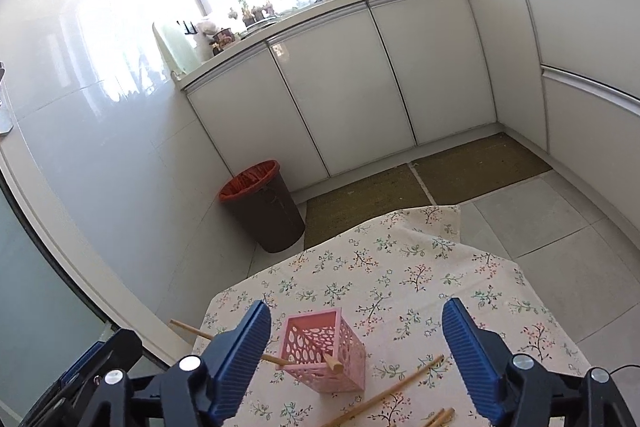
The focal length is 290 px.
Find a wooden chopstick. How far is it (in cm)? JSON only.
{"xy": [376, 399], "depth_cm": 31.5}
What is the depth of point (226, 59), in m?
0.865
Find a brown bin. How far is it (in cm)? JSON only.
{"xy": [256, 195], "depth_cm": 94.2}
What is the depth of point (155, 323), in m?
0.447
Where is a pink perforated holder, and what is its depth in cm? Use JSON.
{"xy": [316, 333], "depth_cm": 36.0}
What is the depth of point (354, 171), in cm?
124.9
